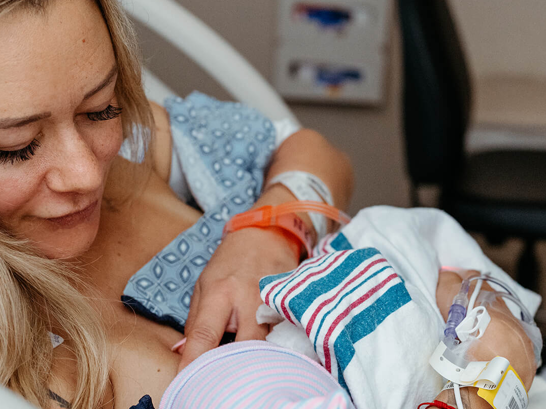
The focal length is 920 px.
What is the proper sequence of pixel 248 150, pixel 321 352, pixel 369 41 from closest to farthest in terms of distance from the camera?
pixel 321 352
pixel 248 150
pixel 369 41

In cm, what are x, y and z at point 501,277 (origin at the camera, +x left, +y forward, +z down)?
(-25, 98, 8)

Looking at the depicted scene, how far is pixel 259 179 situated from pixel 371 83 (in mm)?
1473

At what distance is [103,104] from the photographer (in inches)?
34.6

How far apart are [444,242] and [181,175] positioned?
412mm

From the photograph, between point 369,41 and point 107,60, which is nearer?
point 107,60

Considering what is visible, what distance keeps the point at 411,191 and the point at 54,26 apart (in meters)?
1.69

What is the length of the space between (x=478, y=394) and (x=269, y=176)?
51 centimetres

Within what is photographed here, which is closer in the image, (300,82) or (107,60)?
(107,60)

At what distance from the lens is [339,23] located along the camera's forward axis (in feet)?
8.51

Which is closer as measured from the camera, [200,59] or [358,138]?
[200,59]

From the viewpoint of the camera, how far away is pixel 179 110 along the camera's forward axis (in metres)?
1.29

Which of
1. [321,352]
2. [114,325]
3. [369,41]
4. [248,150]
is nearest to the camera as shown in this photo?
[321,352]

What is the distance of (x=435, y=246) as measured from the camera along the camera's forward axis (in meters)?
1.03

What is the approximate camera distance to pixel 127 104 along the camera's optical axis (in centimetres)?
102

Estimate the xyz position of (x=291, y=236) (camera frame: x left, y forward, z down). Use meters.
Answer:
(-0.02, 1.08, 0.04)

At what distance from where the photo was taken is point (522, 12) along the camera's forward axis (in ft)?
9.14

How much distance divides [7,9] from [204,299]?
1.14 feet

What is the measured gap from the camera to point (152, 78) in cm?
145

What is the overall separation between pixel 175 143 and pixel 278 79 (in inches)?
57.2

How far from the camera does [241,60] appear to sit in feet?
4.44

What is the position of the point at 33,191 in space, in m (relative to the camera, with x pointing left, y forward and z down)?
(0.22, 0.87, -0.01)

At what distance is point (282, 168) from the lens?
4.04 ft
